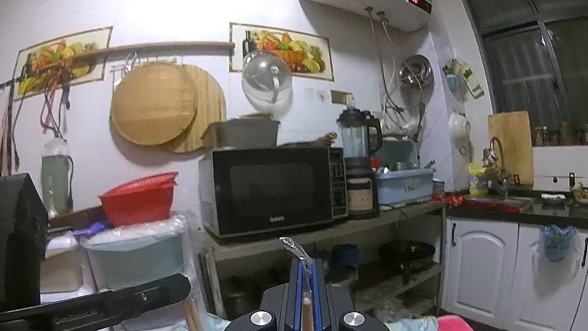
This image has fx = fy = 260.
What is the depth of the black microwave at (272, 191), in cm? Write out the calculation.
True size ~ 25.6 cm
Edge pixels: (270, 148), (275, 230)
Size in pixels = sqrt((275 - 270)**2 + (230 - 148)**2) = 82 px
Distance = focal length * true size / size in pixels = 260 * 25.6 / 82 = 81.2 cm
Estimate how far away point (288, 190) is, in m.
0.819
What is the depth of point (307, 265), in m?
0.117
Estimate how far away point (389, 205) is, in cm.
113.2
